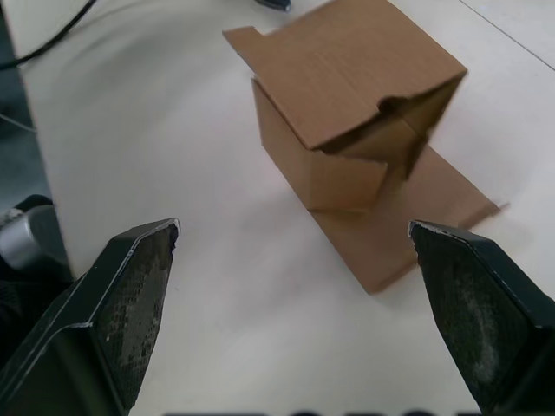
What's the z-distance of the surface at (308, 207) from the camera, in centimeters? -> 21.2 cm.
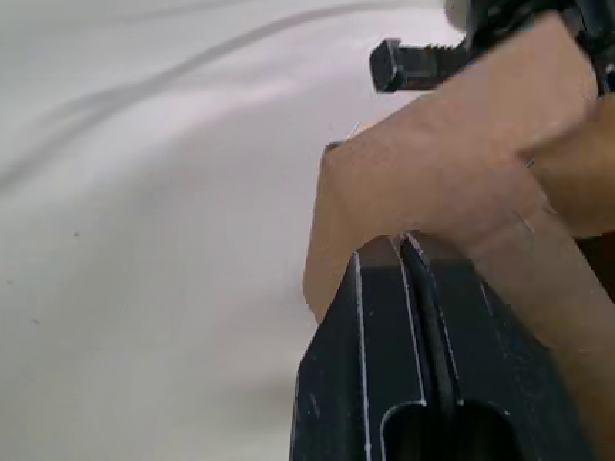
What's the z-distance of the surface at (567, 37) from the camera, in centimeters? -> 10.0 cm.
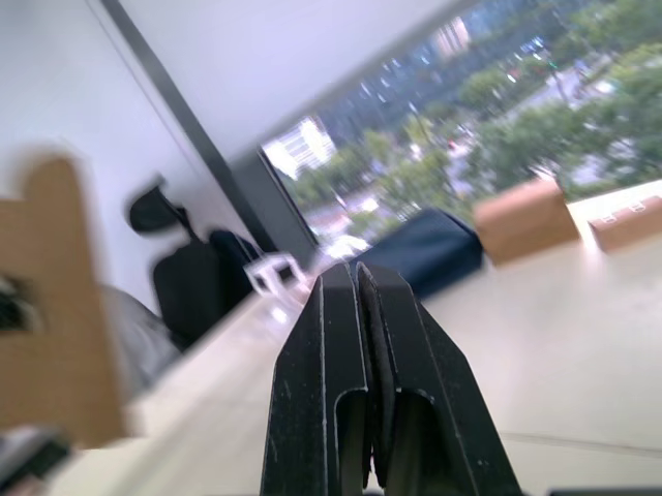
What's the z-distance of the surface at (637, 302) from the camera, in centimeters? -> 33.1 cm.
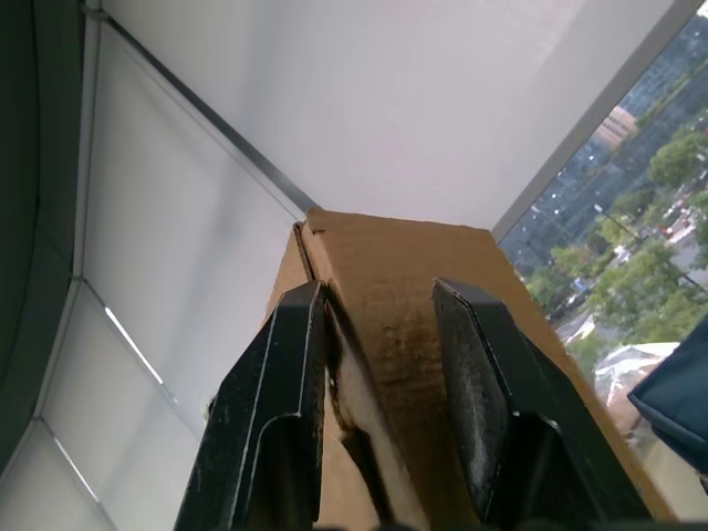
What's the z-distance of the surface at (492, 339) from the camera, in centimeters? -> 7.1 cm.
